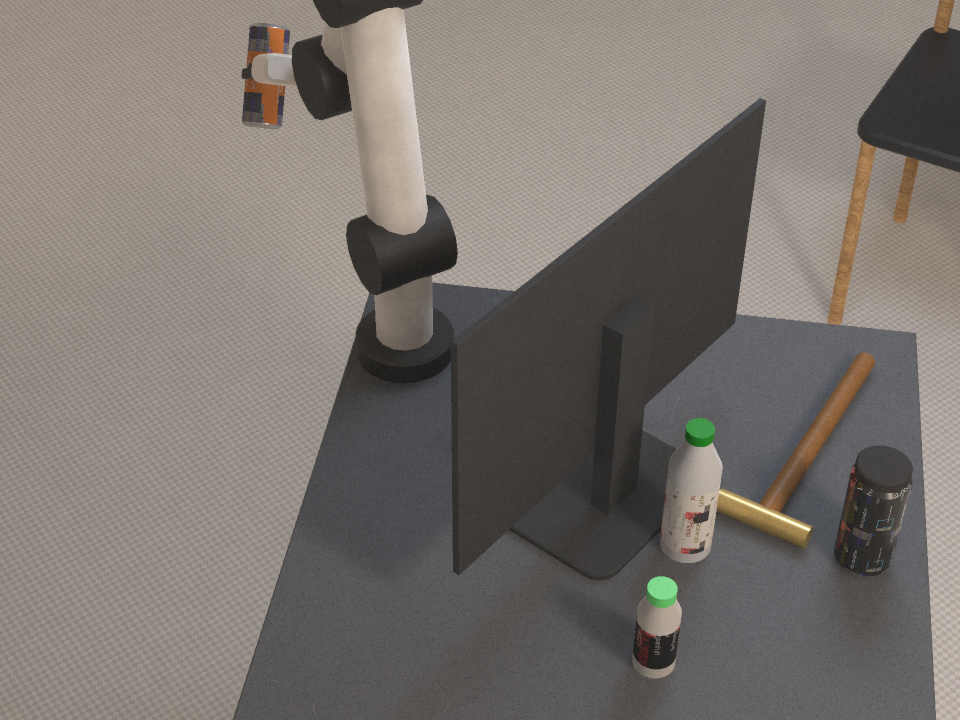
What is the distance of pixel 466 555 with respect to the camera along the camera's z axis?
170.9cm

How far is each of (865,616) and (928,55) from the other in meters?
1.677

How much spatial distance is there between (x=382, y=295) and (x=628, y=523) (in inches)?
15.90

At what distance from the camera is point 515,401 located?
164.3cm

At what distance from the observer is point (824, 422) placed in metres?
1.978

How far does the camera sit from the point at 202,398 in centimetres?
314.1

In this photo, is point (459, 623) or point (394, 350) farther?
point (394, 350)

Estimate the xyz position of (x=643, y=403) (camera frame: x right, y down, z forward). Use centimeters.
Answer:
(17.7, 4.7, 182.7)

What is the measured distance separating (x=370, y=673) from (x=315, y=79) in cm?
66.9

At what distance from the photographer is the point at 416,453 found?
77.69 inches

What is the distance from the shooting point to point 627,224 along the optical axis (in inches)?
65.53

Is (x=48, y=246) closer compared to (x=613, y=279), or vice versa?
(x=613, y=279)

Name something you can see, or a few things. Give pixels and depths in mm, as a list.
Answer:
- bottle (691, 495): 1778 mm
- monitor (598, 366): 1758 mm

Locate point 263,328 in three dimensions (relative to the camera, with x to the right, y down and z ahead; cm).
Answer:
(-42.3, -6.2, 328.8)

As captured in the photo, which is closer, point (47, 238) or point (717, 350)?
point (717, 350)

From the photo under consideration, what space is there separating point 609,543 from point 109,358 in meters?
1.621

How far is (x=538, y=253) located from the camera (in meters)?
3.464

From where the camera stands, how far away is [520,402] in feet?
5.420
